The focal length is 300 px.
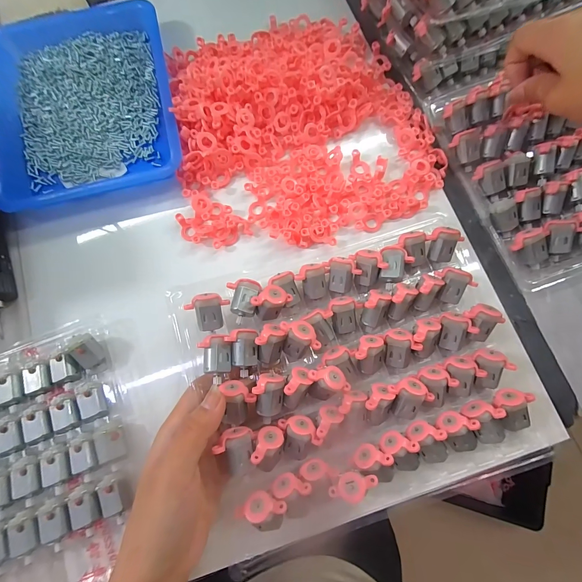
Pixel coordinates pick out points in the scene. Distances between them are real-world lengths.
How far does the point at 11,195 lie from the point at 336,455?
0.368 m

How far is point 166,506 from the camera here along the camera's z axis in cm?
16.2

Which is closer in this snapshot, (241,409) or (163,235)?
(241,409)

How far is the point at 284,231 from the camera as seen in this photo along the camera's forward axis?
0.262 meters

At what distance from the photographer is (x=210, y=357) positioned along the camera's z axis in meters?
0.213

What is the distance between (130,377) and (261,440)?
0.425 feet

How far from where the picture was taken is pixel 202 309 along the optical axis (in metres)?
0.228

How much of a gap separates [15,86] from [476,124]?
0.470m

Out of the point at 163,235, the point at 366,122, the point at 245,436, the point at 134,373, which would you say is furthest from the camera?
the point at 366,122

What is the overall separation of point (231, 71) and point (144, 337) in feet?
0.900

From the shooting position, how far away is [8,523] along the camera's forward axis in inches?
8.26

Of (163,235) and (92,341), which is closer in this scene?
(92,341)

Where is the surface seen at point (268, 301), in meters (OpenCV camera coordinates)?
(-0.017, 0.008, 0.223)

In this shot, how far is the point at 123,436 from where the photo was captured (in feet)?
0.759

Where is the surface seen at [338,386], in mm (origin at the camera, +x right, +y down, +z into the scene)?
(34, 69, 211)

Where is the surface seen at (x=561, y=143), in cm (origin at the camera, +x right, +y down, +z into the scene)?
(24.2, -13.1, 27.0)

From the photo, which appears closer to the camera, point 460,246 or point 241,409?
point 241,409

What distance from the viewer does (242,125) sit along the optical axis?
290 millimetres

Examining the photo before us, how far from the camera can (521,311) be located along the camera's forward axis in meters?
0.257

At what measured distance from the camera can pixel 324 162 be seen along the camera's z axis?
0.293 meters

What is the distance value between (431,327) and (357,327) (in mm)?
56

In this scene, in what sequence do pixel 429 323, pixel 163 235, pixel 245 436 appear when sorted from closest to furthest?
pixel 245 436
pixel 429 323
pixel 163 235
